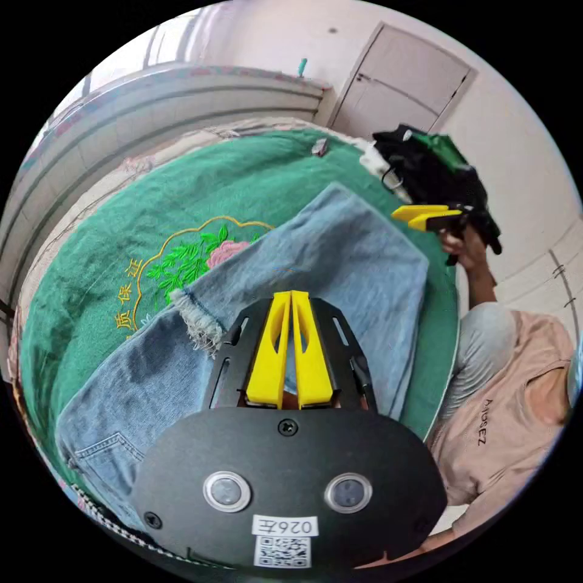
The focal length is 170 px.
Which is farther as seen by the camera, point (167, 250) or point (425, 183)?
point (425, 183)

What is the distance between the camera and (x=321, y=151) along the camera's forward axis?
462mm

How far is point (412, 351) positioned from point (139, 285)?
1.460 feet

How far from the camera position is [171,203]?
0.243m

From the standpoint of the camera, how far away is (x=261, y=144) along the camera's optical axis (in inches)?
15.16

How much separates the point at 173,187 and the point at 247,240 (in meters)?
0.216

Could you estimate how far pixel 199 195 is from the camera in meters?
0.268

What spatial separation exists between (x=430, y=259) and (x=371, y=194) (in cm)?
25.0

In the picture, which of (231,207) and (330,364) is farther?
(231,207)

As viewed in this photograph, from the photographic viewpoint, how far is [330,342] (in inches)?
3.32

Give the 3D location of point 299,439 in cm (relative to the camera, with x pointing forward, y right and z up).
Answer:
(4.2, 0.2, -4.5)

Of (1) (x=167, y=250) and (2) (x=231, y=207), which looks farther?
(2) (x=231, y=207)

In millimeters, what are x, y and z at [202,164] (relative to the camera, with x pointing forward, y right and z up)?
(295, -212, 309)

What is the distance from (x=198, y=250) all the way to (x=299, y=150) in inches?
18.83

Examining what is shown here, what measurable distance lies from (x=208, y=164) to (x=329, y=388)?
0.469 meters

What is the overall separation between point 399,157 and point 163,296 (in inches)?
27.64

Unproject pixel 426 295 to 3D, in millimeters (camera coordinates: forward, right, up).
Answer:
(310, 293, 3)

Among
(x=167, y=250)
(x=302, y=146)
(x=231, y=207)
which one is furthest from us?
(x=302, y=146)

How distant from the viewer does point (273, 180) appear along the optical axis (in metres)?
0.334

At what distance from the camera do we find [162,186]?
0.804 ft

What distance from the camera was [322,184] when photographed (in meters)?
0.367

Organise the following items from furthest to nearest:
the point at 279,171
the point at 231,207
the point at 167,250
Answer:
the point at 279,171
the point at 231,207
the point at 167,250

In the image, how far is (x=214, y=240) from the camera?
240 millimetres
